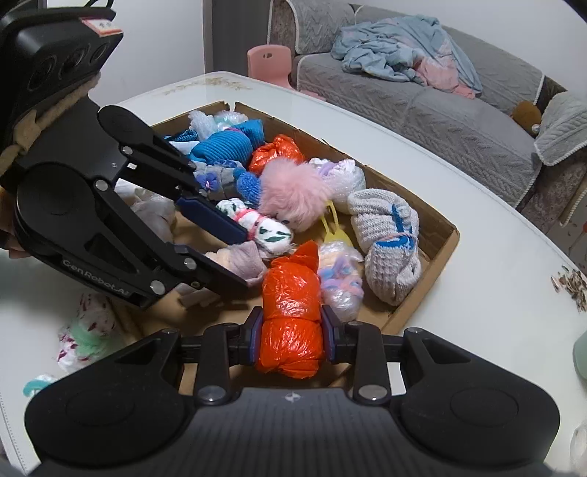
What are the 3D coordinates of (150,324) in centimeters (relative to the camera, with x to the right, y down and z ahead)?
(-9.8, 5.1, 16.9)

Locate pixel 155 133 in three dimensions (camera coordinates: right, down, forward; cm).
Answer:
(-9.5, -8.3, 16.1)

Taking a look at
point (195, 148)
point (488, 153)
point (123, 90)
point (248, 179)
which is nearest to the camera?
point (248, 179)

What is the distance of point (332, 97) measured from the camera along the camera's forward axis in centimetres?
107.2

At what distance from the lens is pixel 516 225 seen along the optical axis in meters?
0.27

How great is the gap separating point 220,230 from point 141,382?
13.7cm

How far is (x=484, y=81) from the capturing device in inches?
36.41

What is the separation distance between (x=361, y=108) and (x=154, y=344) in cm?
118.2

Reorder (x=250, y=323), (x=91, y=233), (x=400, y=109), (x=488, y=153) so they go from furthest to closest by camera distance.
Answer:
1. (x=400, y=109)
2. (x=488, y=153)
3. (x=250, y=323)
4. (x=91, y=233)

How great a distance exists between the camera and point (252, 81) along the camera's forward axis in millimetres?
525

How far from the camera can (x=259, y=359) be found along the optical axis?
0.401 ft

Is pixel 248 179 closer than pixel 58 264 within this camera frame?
No

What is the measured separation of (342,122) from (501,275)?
1.056 ft

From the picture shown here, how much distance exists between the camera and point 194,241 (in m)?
0.22

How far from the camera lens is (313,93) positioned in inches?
44.20

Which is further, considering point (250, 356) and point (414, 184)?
point (414, 184)

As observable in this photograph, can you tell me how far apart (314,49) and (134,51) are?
92.1 cm

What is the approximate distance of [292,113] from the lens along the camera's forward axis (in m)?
0.41

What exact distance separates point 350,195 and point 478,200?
22.3 centimetres

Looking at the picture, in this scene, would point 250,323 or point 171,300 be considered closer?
point 250,323

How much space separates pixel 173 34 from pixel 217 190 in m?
1.45

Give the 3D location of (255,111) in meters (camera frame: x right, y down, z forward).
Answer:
(-0.042, -0.171, 0.299)

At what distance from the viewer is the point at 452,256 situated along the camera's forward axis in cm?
23.3
